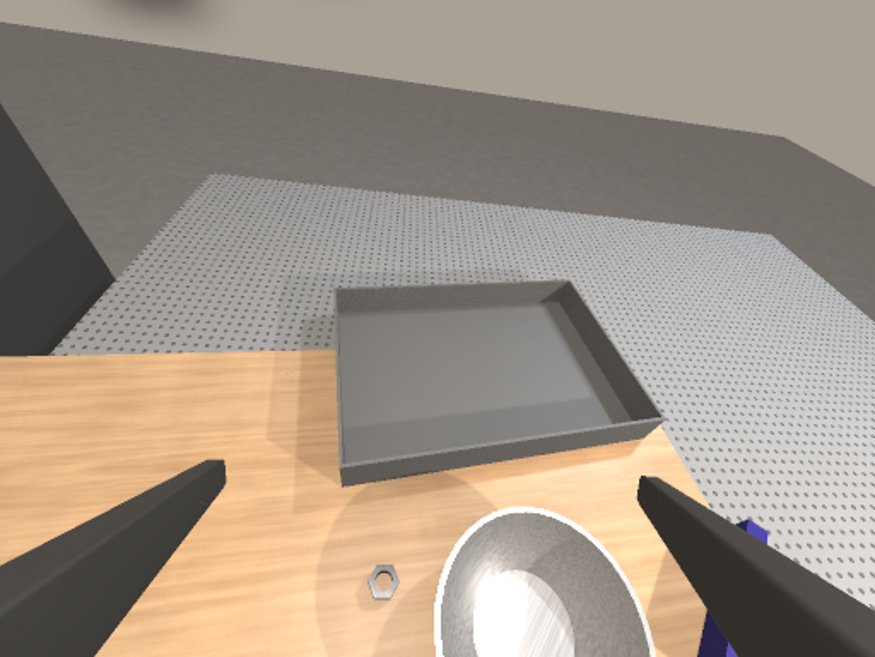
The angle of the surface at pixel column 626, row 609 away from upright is 20°.
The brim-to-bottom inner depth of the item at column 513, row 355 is 3.1 centimetres.
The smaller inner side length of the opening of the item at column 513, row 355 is 16.5 centimetres.
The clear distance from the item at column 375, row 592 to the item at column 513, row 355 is 5.1 centimetres.
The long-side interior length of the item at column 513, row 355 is 24.4 centimetres.
